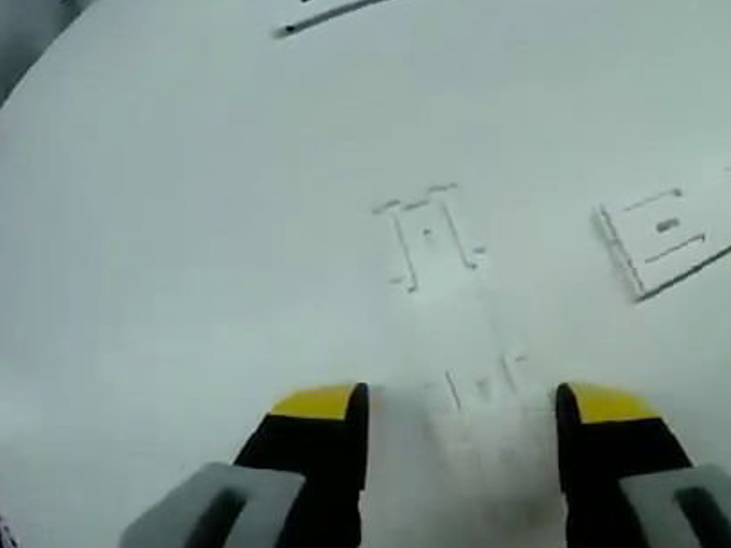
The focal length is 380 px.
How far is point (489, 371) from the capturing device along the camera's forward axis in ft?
0.47

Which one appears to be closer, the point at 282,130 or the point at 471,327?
the point at 471,327

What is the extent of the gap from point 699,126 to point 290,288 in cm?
25.2

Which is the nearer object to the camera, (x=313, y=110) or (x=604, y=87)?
(x=604, y=87)

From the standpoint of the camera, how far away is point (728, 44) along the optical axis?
142mm

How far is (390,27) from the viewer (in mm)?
234

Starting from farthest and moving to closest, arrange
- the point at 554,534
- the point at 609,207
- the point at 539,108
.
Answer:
the point at 539,108 > the point at 609,207 > the point at 554,534

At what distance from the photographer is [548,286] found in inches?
5.75

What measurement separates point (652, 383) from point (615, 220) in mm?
77

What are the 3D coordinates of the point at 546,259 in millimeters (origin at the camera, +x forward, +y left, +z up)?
(149, -77, 5)

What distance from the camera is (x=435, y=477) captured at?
139 mm

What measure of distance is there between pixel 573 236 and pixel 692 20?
22.5 centimetres

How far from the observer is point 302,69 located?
24.6cm

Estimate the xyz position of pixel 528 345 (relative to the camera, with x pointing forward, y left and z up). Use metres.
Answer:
(0.142, -0.065, -0.031)

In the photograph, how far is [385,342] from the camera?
16.2cm

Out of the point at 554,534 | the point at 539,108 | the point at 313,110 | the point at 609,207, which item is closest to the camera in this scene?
the point at 554,534

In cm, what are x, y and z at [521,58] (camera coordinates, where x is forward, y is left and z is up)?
(19.5, -9.3, 13.6)

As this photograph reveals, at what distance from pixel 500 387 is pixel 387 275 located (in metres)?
0.07

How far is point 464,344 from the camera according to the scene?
0.496 ft

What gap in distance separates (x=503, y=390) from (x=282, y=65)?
0.862 feet

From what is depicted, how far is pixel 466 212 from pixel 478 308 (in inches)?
1.98

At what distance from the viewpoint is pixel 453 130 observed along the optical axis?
0.634ft

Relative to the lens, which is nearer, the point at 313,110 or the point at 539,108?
the point at 539,108
